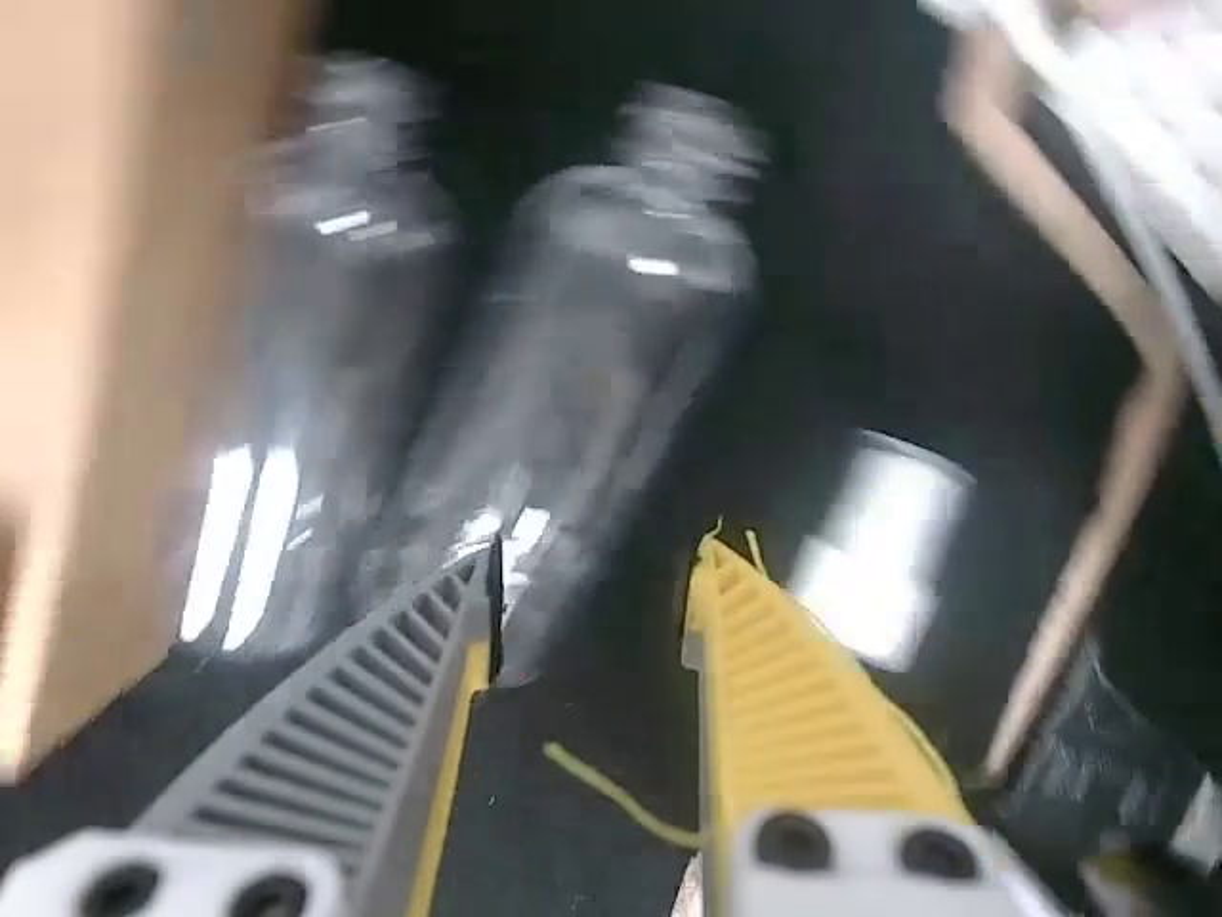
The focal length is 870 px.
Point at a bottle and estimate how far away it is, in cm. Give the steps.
Position in the image: (613, 306)
Opposite edges: (478, 319), (675, 425)
Size in pixels = √((675 − 478)² + (425 − 319)²) = 224 px
Actual size ≈ 4.9 cm
Depth = focal length × actual size ÷ size in pixels = 870 × 4.9 ÷ 224 = 19.0 cm
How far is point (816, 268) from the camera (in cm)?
18.0
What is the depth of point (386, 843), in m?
0.080
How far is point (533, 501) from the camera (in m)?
0.195
